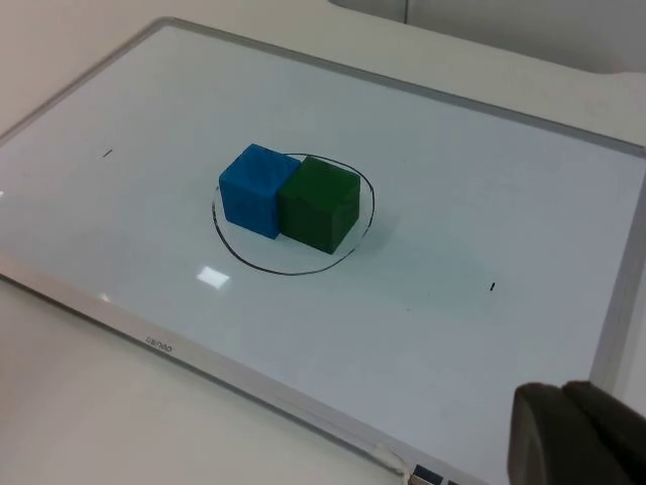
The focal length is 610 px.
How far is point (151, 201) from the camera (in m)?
0.55
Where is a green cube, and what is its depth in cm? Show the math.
Position in the image: (319, 196)
Opposite edges: (303, 243), (333, 166)
Size in pixels = √((333 − 303)² + (243 − 166)²) = 83 px
True size ≈ 6.7 cm
Depth = focal length × true size ÷ size in pixels = 610 × 6.7 ÷ 83 = 49.2 cm
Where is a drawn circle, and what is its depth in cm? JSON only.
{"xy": [232, 234], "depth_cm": 51.9}
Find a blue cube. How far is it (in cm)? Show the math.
Position in the image: (252, 181)
Opposite edges: (241, 225), (269, 149)
Size in pixels = √((269 − 241)² + (225 − 149)²) = 81 px
True size ≈ 6.7 cm
Depth = focal length × true size ÷ size in pixels = 610 × 6.7 ÷ 81 = 50.5 cm
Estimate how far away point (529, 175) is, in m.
0.56
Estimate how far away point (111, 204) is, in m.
0.55
